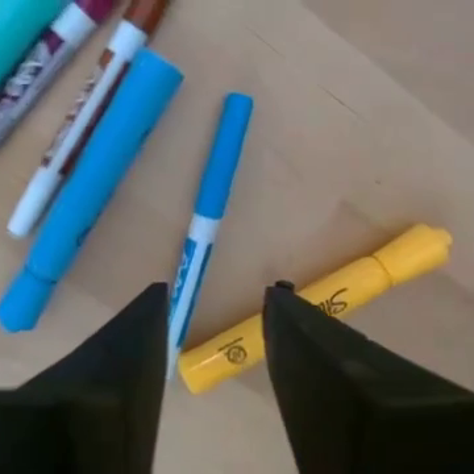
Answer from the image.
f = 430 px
Prompt: Looking at the image, are the gripper's fingertips to the left or to the right of the thick blue marker at (87, 195)? Format: JSON
Response: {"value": "right"}

Prompt: If you use the thick blue marker at (87, 195) as a reference, is the thin blue-and-white marker at (208, 211) on the left or the right in the photo? Format: JSON
Response: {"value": "right"}

Prompt: i'm wondering: would 0.04 meters forward leave the fingertips short of the thick blue marker at (87, 195)? Format: JSON
Response: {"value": true}

